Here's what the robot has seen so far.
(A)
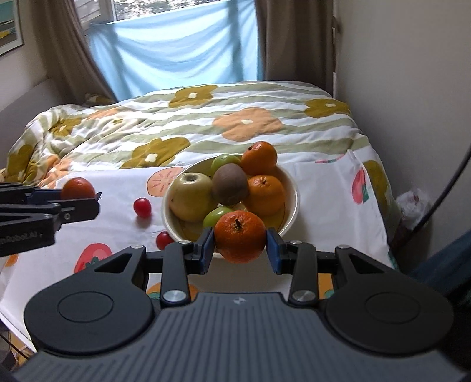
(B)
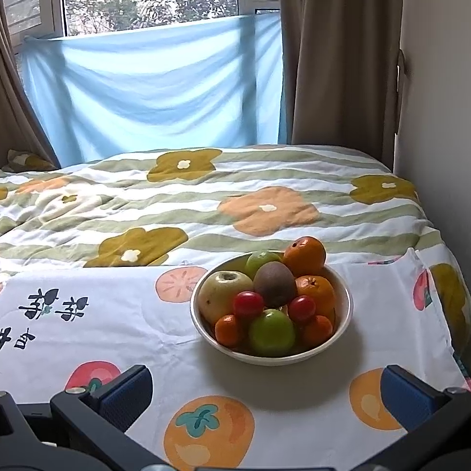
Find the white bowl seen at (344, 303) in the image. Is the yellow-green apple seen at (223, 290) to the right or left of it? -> left
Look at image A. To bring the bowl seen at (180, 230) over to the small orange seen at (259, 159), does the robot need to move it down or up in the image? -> up
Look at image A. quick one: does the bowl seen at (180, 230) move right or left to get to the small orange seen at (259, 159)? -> right
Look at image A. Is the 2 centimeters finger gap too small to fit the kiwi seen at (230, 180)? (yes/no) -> yes
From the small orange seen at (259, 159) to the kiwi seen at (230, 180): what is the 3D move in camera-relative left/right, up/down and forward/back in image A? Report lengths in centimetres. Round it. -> 4 left, 3 down, 3 back
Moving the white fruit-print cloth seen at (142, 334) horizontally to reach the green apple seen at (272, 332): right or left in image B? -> right
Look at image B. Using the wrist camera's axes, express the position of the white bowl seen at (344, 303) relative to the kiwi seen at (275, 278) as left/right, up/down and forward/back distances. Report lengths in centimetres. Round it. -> 9 right, 3 down, 3 forward
